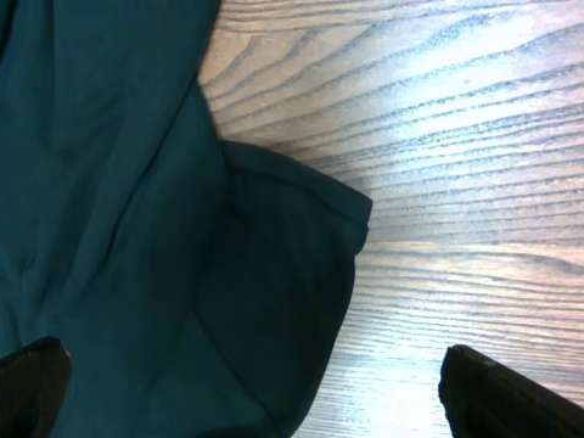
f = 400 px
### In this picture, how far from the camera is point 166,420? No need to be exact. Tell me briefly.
276 mm or so.

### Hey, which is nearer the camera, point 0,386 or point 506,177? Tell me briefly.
Point 0,386.

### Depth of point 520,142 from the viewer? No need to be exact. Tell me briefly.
Maybe 215 mm.

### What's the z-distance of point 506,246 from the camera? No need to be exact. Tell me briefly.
Depth: 227 mm.

